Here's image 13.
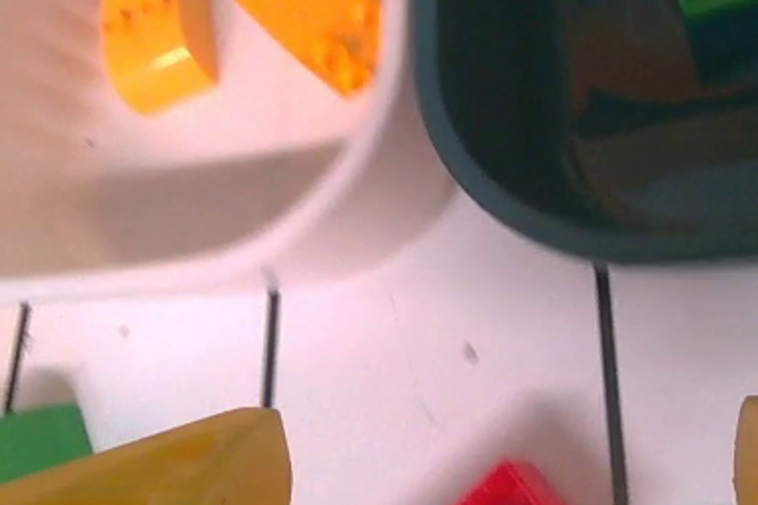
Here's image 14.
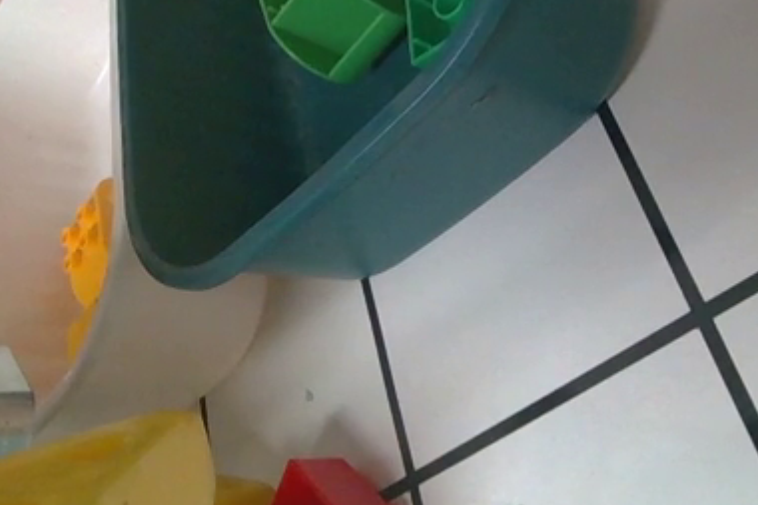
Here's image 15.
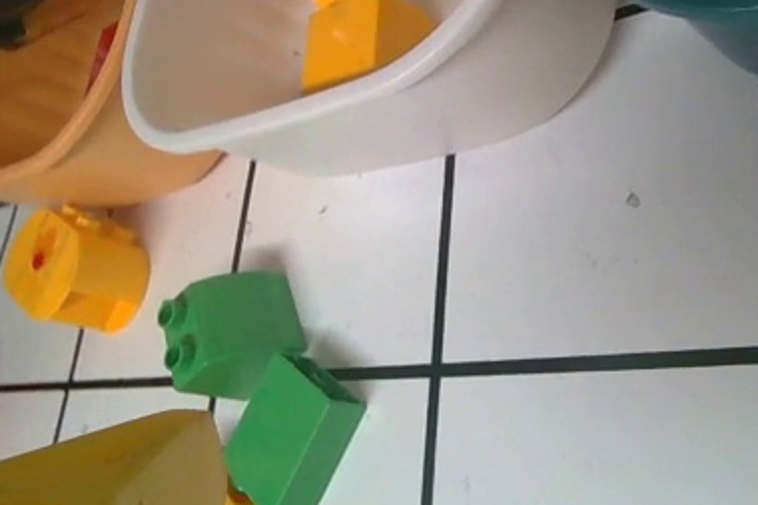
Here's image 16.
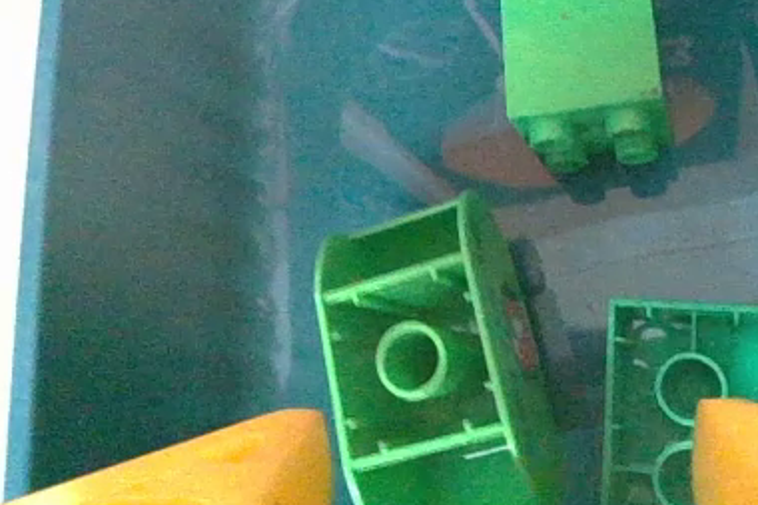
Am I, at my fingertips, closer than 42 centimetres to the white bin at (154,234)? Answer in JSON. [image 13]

{"estimate": true}

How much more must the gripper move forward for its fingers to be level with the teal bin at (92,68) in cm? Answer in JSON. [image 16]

{"estimate_cm": 8.8}

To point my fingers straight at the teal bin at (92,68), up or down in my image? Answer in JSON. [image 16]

{"estimate": "up"}

